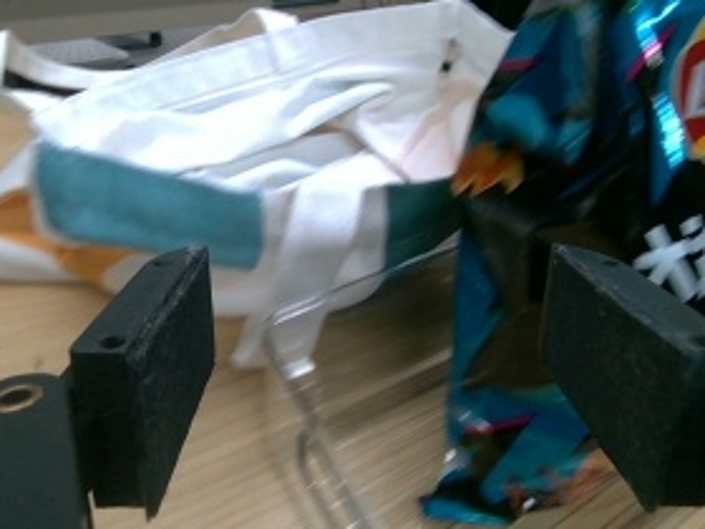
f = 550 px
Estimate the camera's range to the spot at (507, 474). 198 mm.
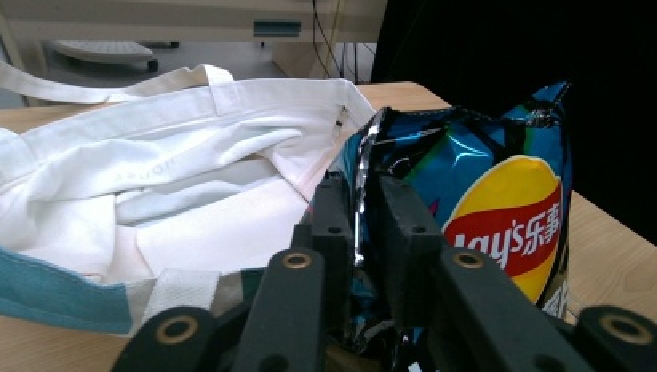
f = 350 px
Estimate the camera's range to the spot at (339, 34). 1562 mm.
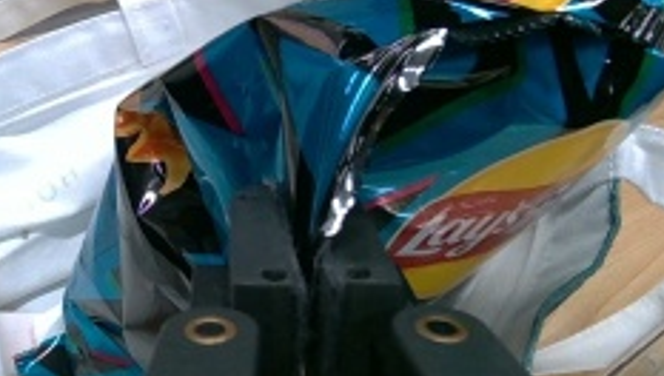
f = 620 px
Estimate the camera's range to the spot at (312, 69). 106 mm.
